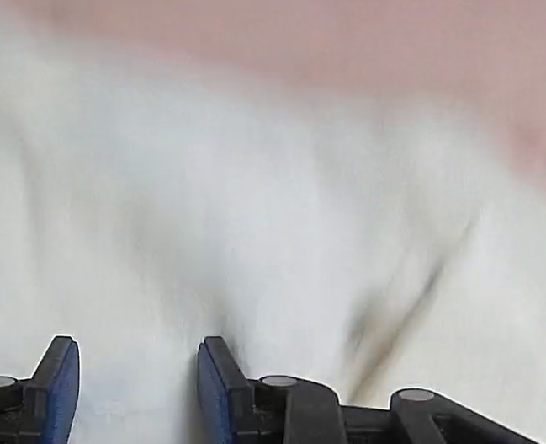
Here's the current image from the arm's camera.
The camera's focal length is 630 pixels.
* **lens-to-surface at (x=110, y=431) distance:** 12.6 centimeters
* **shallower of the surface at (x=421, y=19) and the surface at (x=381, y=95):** the surface at (x=381, y=95)
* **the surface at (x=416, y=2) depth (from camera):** 37.1 centimeters
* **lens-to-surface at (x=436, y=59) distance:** 31.4 centimeters
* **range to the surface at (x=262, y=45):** 30.3 centimeters
